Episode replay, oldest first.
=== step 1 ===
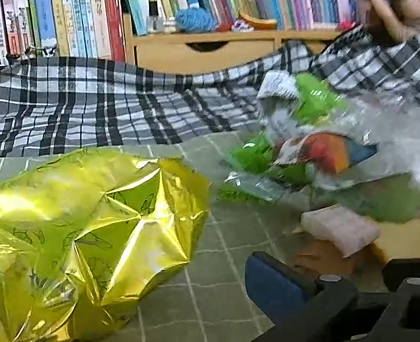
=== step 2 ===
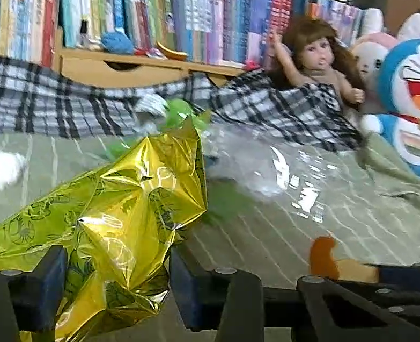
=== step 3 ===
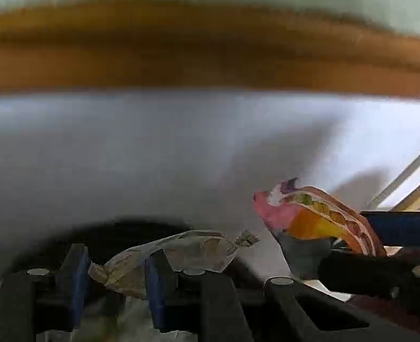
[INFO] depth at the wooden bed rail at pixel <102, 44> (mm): 179
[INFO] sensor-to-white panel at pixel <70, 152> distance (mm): 277
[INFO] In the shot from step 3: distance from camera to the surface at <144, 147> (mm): 303
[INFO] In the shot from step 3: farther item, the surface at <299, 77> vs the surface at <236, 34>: surface at <299, 77>
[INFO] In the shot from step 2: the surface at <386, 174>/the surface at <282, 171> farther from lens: surface at <386, 174>
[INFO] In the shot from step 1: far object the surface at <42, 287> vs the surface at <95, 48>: surface at <95, 48>
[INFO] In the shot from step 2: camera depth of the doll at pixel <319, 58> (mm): 737
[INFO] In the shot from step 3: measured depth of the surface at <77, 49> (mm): 177
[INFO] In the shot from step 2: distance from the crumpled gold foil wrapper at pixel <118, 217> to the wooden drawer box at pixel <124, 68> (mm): 628
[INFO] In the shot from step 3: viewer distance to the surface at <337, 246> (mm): 181
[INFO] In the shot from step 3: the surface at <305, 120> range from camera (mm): 351
